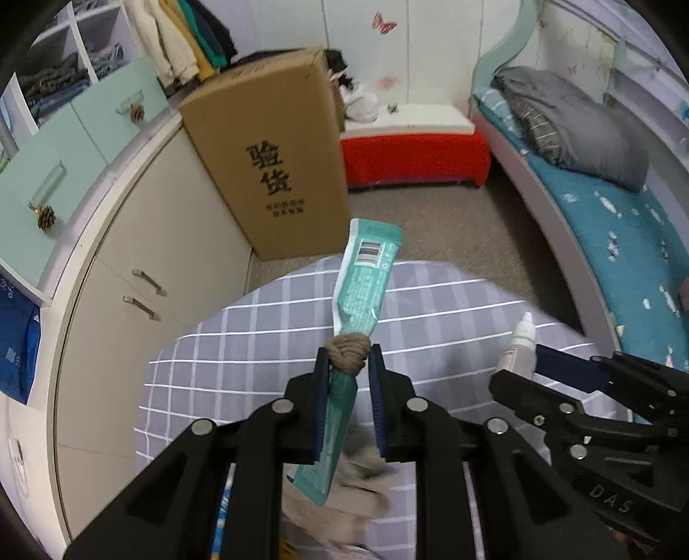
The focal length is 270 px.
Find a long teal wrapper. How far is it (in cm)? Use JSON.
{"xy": [359, 297], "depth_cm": 13.3}
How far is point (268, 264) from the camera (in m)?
1.189
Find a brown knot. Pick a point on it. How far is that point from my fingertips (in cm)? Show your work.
Where the fingertips would meet: pixel (346, 356), depth ≈ 13.1 cm
Brown knot: pixel (348, 354), depth ≈ 11.5 cm
Forward = object depth − fingertip depth = 11.5 − 13.1 = -1.6 cm
Right of the fingertips ≈ 0.1 cm
Down from the fingertips ≈ -0.5 cm
Straight-line distance = √(forward² + right² + down²) = √((-1.6)² + 0.1² + (-0.5)²) = 1.7 cm
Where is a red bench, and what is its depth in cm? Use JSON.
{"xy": [412, 160], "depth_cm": 113.5}
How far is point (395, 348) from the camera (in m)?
0.249
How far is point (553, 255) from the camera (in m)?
1.027
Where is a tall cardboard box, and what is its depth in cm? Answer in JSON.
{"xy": [276, 172], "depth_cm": 79.1}
